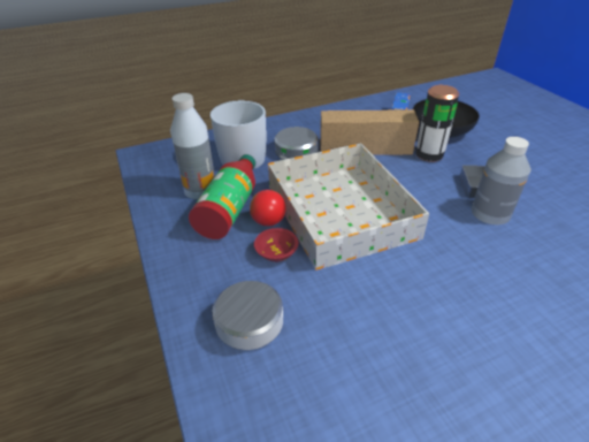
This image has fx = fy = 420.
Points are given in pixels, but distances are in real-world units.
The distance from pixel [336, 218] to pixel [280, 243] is 10.8 centimeters.
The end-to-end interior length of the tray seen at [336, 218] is 20.9 centimeters.
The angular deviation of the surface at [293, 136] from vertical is 90 degrees.
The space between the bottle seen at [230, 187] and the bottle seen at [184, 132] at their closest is 1.1 centimeters.
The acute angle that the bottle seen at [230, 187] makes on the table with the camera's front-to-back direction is 16 degrees.
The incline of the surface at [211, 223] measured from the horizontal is 90 degrees.
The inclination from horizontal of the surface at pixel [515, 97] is 0 degrees.
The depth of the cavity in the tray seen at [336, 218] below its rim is 4.9 centimeters.
